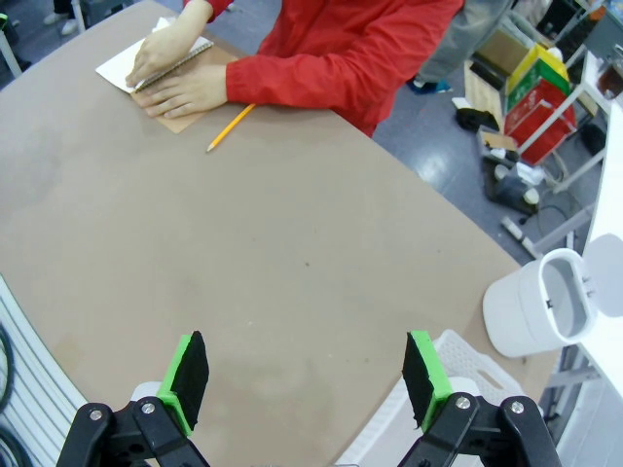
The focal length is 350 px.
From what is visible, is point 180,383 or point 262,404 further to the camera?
point 262,404

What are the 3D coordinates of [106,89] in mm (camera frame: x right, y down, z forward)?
(-388, -288, 544)

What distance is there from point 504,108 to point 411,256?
231.7cm

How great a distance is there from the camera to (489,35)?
1506 millimetres

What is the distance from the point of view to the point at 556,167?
6.738 ft

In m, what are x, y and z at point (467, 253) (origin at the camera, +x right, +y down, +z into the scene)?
(0.255, 0.018, 0.542)

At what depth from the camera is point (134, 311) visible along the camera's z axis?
1.368 feet

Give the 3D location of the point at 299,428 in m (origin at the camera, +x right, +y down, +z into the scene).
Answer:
(-0.016, 0.233, 0.400)

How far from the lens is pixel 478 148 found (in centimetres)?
191.7

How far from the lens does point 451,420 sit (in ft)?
0.267

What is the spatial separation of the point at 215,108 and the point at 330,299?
1.224ft

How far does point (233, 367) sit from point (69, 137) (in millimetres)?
474

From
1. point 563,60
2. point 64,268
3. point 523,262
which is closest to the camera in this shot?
point 64,268

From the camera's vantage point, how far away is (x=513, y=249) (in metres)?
1.679

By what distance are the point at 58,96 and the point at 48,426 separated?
0.583 metres

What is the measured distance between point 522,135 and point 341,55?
6.212 feet

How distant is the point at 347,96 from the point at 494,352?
0.488 m

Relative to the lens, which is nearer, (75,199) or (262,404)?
(262,404)

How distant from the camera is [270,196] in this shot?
0.517 metres

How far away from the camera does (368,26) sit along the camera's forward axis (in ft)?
1.730

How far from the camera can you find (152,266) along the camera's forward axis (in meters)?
0.444

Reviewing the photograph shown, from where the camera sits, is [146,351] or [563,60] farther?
[563,60]

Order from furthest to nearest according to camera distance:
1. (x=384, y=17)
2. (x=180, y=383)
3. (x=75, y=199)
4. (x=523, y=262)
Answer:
(x=523, y=262), (x=384, y=17), (x=75, y=199), (x=180, y=383)
